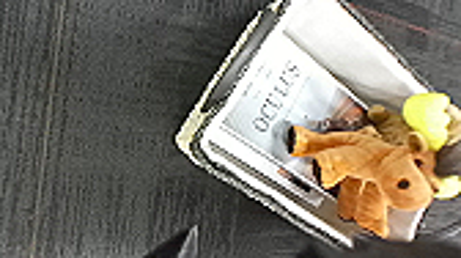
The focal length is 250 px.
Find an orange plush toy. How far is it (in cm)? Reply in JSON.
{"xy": [382, 171], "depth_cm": 29.2}
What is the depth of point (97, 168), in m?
0.41
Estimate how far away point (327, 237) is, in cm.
35.1
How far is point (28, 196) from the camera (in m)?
0.38
